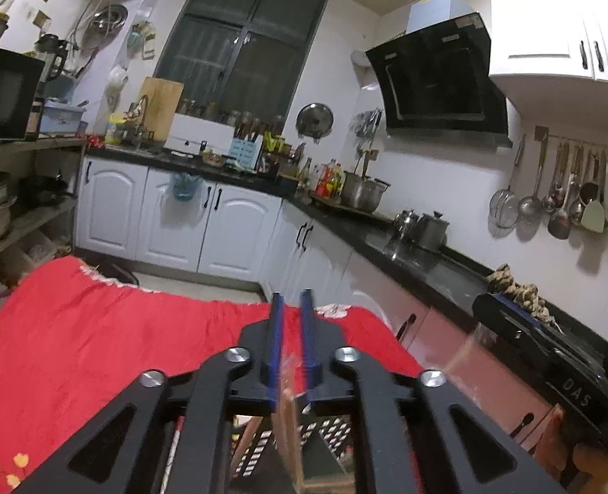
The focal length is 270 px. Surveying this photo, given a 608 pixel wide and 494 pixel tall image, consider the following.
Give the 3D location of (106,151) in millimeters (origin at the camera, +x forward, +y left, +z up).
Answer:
(1177, 1101, 530)

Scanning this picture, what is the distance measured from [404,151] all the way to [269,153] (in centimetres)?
100.2

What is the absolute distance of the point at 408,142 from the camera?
59.91 inches

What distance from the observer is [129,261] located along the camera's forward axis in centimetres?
146.2

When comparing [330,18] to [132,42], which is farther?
[330,18]

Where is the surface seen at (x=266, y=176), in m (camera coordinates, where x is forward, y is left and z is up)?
(1.958, 0.274, 0.515)

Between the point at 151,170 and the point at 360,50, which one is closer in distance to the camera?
the point at 151,170

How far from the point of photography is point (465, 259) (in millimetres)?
1066

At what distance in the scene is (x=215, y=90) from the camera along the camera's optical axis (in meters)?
1.854

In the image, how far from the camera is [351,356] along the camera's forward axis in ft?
0.251

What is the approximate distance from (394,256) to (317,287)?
0.415 m

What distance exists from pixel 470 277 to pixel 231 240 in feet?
4.315

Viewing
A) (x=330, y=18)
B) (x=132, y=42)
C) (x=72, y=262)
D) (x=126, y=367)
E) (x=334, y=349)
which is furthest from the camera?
(x=330, y=18)

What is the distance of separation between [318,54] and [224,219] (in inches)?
62.65

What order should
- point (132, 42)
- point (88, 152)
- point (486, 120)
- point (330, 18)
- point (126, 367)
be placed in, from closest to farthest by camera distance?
point (126, 367)
point (486, 120)
point (88, 152)
point (132, 42)
point (330, 18)

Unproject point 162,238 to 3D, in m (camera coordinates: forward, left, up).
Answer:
(1.489, 0.843, 0.045)

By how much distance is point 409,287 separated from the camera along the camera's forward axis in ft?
2.140

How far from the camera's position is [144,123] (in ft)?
5.231

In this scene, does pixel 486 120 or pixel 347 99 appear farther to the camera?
pixel 347 99

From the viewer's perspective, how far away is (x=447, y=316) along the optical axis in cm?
52.7

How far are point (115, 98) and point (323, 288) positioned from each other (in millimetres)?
1935

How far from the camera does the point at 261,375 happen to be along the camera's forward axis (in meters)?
0.071

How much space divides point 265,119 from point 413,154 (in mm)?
1205
